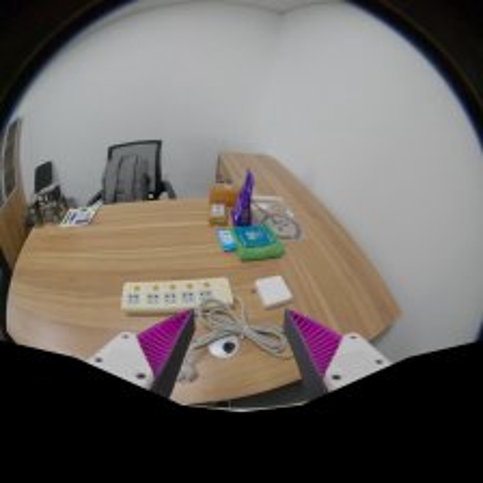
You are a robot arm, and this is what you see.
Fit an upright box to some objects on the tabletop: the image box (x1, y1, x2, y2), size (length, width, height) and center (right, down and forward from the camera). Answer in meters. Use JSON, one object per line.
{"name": "white power adapter", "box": [254, 276, 293, 308], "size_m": [0.081, 0.081, 0.026], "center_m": [0.079, 0.134, 0.479]}
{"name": "blue packet", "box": [218, 229, 237, 252], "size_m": [0.087, 0.045, 0.022], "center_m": [-0.052, -0.002, 0.602]}
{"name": "green package", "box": [231, 222, 285, 261], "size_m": [0.156, 0.115, 0.028], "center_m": [0.050, 0.010, 0.609]}

